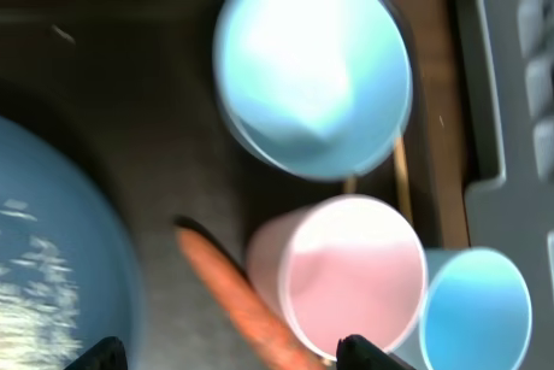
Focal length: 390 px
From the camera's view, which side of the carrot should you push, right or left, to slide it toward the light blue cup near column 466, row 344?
left
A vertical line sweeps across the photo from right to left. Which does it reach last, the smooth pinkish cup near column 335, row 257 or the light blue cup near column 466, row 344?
the smooth pinkish cup
